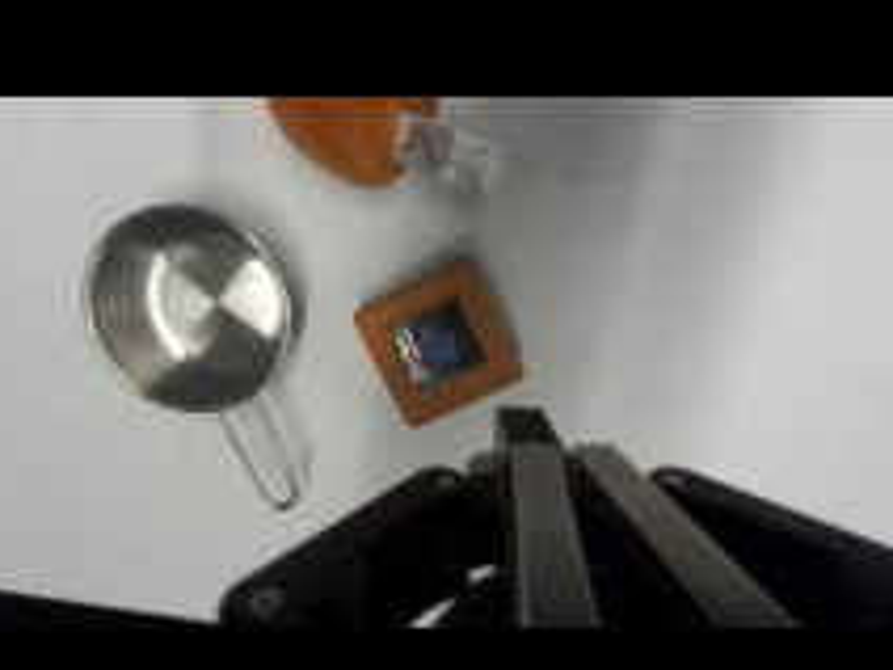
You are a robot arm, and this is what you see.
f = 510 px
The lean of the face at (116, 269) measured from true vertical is 13°.
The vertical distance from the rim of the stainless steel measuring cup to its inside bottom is 4.8 cm.
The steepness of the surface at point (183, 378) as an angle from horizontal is 70°.
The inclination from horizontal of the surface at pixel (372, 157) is 40°.
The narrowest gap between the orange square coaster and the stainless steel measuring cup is 4.2 cm.
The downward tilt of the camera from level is 79°.
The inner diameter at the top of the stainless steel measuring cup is 12.6 cm.
